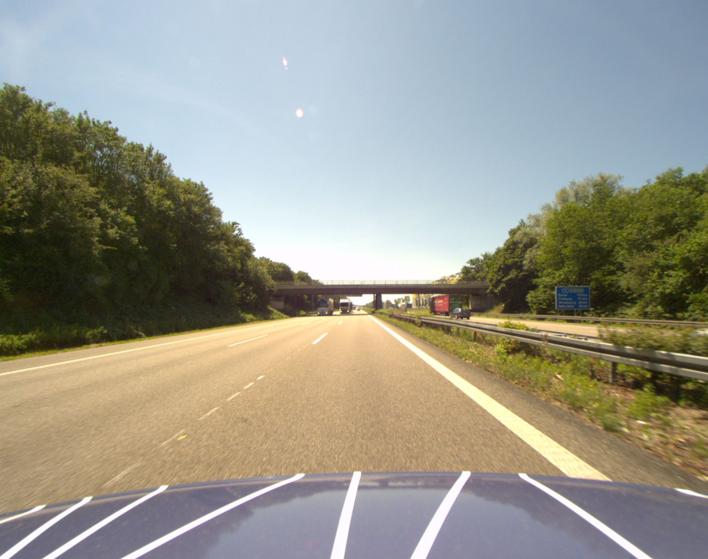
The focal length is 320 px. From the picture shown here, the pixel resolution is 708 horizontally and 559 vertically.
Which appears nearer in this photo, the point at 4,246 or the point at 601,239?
the point at 4,246

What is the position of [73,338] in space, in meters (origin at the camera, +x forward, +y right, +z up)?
(16.26, -14.21, -3.06)

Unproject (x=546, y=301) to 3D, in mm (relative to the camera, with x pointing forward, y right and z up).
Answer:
(45067, 27174, -3323)

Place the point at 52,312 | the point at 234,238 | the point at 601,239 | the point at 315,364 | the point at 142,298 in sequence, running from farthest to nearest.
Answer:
the point at 234,238 → the point at 601,239 → the point at 142,298 → the point at 52,312 → the point at 315,364

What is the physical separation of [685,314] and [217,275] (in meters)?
49.9

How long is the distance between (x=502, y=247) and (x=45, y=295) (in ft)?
220

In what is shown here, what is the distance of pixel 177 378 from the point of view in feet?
26.5

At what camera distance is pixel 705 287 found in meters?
25.1

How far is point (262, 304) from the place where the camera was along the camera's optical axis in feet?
184

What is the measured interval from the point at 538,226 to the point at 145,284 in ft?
210

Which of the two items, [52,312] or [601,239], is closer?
[52,312]

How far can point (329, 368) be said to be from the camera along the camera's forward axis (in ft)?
28.7

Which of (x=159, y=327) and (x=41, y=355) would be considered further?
(x=159, y=327)

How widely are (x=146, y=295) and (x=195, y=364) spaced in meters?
21.1

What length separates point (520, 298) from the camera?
61.1m

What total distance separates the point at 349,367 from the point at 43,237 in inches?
788

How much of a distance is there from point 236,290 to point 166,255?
48.5 feet

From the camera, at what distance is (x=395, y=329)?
21949mm

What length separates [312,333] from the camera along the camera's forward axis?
2145cm

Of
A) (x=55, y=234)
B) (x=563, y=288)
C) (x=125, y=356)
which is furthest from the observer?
(x=563, y=288)

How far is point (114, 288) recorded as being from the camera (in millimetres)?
22486

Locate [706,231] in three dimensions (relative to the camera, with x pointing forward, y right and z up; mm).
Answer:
(26853, 29176, 3883)

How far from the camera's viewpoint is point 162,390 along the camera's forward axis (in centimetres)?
684
